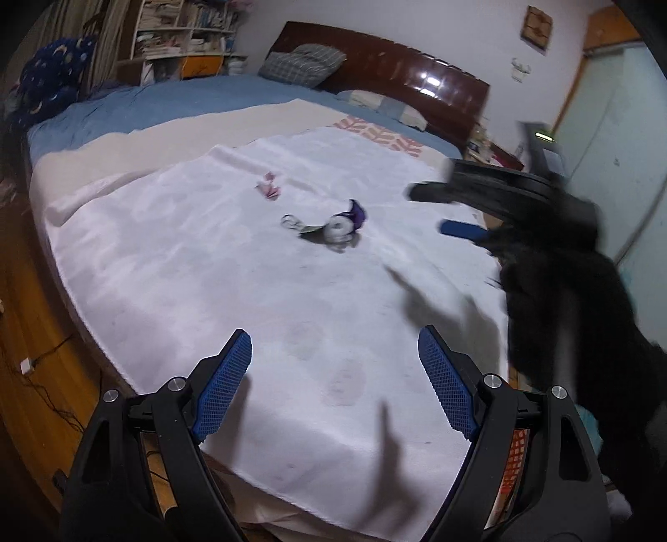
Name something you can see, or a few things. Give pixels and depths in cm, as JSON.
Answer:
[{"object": "white bed cover", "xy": [209, 272], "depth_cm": 18.1}, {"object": "small pink scrap", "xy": [268, 186], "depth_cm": 35.8}, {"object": "wooden headboard", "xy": [397, 78], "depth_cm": 148.4}]

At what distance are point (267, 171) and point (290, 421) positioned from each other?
0.375 meters

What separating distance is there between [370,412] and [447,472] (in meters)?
0.078

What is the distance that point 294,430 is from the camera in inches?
4.61

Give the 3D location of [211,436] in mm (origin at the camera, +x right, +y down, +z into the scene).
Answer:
(-67, 92, 106)

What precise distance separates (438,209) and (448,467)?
1.441 ft

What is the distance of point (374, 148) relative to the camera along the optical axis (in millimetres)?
722

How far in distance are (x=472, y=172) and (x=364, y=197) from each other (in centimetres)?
29.3

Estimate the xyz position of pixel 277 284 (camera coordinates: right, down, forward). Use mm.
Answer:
(-44, 13, 193)

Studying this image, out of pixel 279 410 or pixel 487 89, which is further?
pixel 487 89

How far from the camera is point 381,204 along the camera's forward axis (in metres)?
0.428

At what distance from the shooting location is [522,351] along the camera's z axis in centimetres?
13.7

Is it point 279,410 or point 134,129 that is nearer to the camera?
point 279,410

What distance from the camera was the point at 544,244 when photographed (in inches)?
4.87

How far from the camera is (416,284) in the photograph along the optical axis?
0.259 meters

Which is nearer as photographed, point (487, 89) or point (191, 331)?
point (191, 331)

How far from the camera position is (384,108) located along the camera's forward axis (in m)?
1.433

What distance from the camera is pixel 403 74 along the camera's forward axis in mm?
1462
